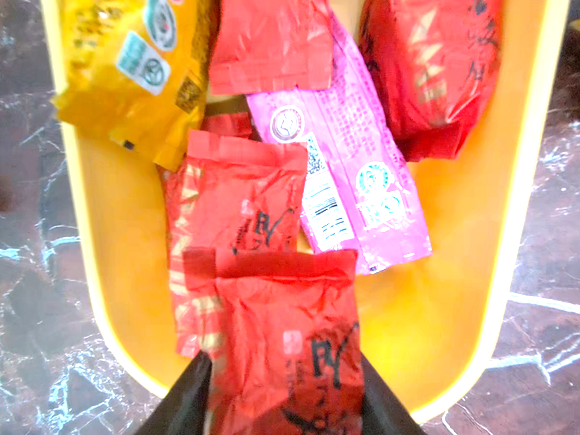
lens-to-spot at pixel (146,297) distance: 12.5 centimeters
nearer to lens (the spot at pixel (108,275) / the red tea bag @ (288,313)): the red tea bag @ (288,313)
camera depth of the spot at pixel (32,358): 19.9 centimeters
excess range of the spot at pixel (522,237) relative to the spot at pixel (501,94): 6.5 centimeters
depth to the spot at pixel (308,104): 10.8 centimeters
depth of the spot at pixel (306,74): 10.6 centimeters
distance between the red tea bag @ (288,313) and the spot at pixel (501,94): 9.7 centimeters
